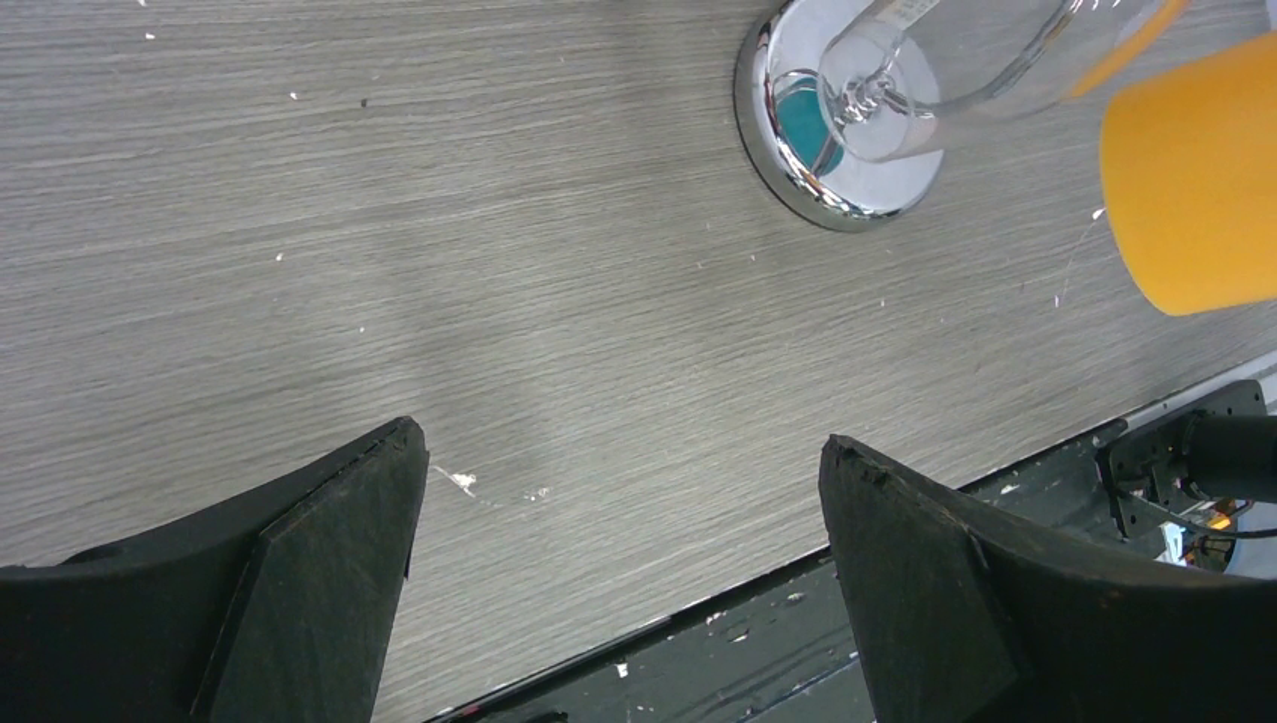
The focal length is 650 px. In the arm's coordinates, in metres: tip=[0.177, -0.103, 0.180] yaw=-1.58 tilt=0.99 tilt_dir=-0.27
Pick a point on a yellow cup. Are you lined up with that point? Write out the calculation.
Yellow cup: pixel (1190, 121)
Where the gripper would land, going straight down: (495, 426)
Gap right in the picture ~ 0.167 m
Gap up in the picture ~ 0.093 m
Picture right, in the arm's axes = (cos(yaw), sin(yaw)) = (cos(-1.58), sin(-1.58)) = (-0.009, -1.000)
Picture up, in the arm's axes = (-sin(yaw), cos(yaw)) = (1.000, -0.009)
Move = gap right * picture right + gap up * picture up = 0.167 * (-0.009, -1.000) + 0.093 * (1.000, -0.009) = (0.091, -0.168) m
Goal = tip + move = (0.177, -0.103) + (0.091, -0.168) = (0.268, -0.271) m
Length of the move = sqrt(0.091**2 + (-0.168)**2) = 0.191 m
Lined up (within 0.02 m)? 0.191 >= 0.02, so no
